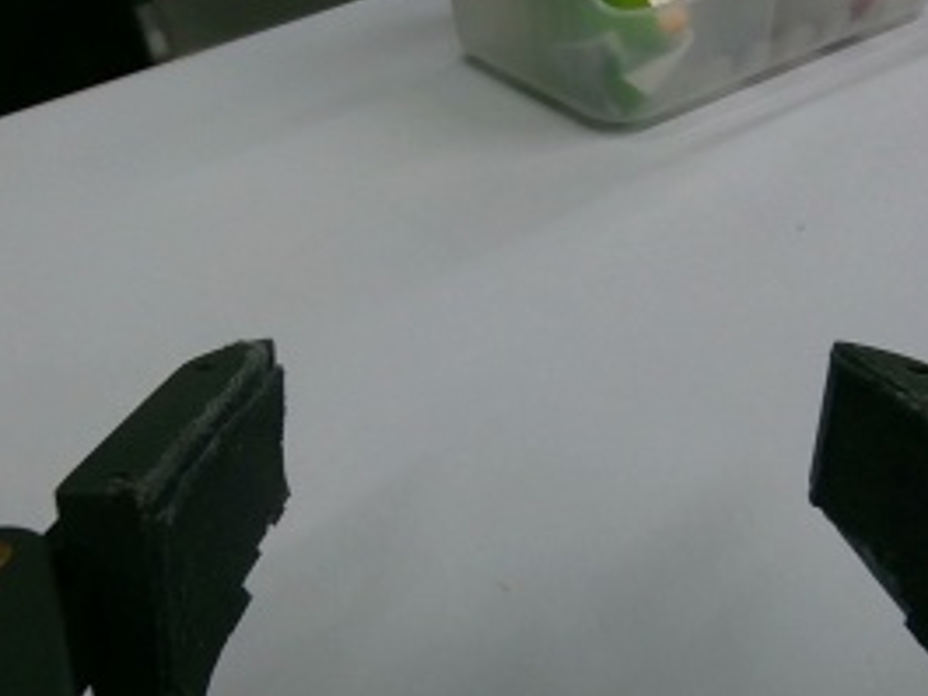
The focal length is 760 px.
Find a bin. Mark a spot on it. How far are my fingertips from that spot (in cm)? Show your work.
Where the fingertips would meet: pixel (547, 390), depth ≈ 11.4 cm
Bin: pixel (719, 15), depth ≈ 29.1 cm
Forward = object depth - fingertip depth = 29.1 - 11.4 = 17.7 cm
Right of the fingertips ≈ 8.1 cm
Down from the fingertips ≈ -13.2 cm
Straight-line distance = sqrt(forward^2 + right^2 + down^2) = sqrt(17.7^2 + 8.1^2 + (-13.2)^2) = 23.5 cm
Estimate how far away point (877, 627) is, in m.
0.154
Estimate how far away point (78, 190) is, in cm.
31.4
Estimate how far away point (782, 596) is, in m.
0.160
